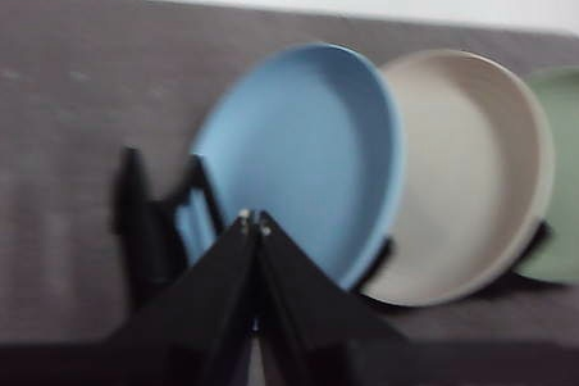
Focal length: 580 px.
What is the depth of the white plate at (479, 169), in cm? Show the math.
Real size ≈ 18.4 cm
Edge pixels: (452, 300), (472, 54)
Size in the image = √((472 - 452)² + (300 - 54)²) = 247 px
Distance = focal length × real size / size in the image = 580 × 18.4 / 247 = 43.2 cm
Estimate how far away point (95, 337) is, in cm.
38.3
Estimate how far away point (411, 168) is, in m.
0.476
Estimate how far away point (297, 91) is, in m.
0.448
